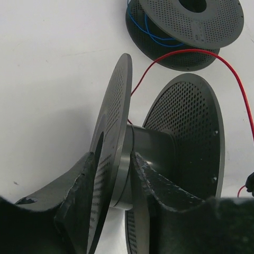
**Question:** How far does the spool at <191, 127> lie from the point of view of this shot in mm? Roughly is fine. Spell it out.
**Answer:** one hundred eighty-nine millimetres

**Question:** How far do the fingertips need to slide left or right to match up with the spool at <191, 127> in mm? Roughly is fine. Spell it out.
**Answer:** right by sixty-three millimetres

